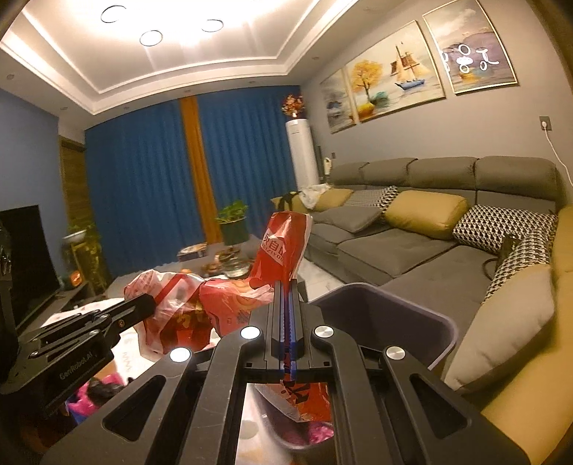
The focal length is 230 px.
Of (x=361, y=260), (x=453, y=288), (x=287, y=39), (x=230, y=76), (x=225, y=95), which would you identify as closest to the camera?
(x=453, y=288)

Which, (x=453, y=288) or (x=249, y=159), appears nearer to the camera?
(x=453, y=288)

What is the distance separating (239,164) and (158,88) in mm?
1679

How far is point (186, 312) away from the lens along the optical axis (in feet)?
0.497

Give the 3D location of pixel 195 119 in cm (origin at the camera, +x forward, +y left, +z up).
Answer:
(285.0, 133.1, 165.3)

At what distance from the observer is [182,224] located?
9.908 feet

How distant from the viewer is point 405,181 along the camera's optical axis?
172.1cm

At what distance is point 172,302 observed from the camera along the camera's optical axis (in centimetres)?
15.3

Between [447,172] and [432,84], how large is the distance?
0.764 m

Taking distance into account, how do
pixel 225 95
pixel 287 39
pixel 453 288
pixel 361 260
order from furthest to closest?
1. pixel 225 95
2. pixel 287 39
3. pixel 361 260
4. pixel 453 288

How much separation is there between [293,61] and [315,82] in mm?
504

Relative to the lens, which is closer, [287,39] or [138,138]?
[287,39]

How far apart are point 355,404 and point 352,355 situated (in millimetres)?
20

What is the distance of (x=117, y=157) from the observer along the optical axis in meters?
2.522

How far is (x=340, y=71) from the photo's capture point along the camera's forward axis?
88.89 inches

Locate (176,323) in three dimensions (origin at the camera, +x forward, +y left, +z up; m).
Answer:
(0.148, 0.083, -0.068)

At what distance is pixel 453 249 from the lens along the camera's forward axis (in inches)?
40.90

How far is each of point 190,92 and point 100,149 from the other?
161.2 centimetres

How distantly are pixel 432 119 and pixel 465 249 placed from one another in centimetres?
113.8

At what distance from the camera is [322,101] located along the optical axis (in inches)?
111.90

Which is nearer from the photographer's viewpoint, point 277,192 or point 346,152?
point 346,152

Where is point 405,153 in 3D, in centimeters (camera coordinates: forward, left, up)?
(185.3, -112.4, 74.6)

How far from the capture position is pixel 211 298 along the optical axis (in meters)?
0.139
